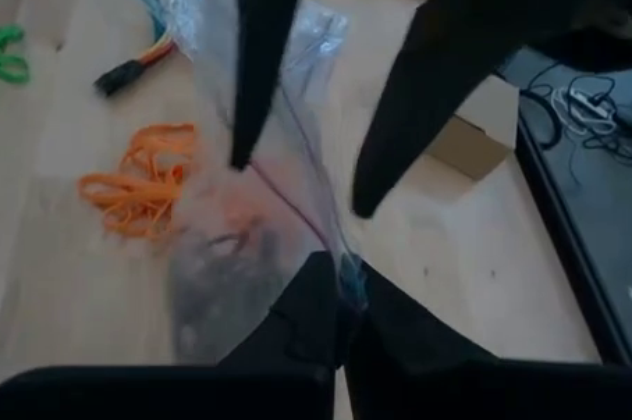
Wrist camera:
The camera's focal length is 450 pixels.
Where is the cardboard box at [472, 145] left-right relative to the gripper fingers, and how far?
right 16.9 cm
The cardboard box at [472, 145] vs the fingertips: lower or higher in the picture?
higher
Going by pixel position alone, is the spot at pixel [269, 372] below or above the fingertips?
below
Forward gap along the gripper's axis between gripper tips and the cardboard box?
33.0 cm
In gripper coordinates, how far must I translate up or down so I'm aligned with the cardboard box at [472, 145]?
down 5.3 cm
